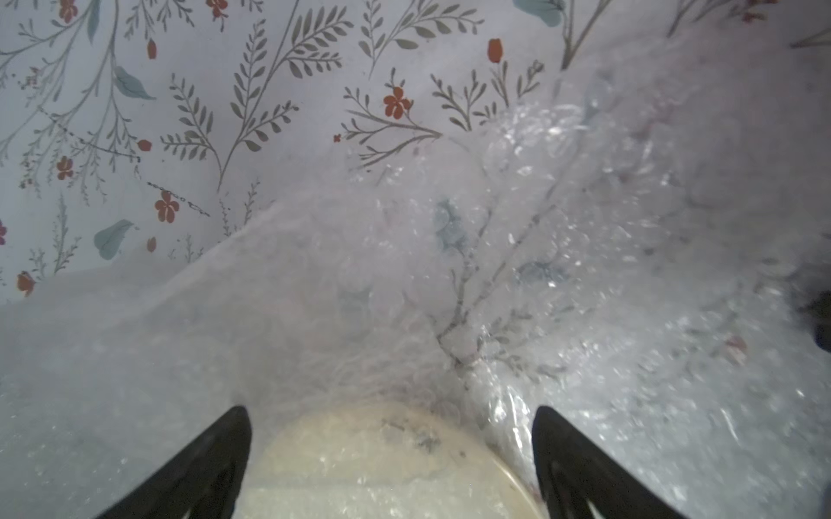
To line the hand up with the cream plate located at (382, 467), how far left or right, and how far up or down?
Left by 0.6 centimeters, down by 6.6 centimeters.
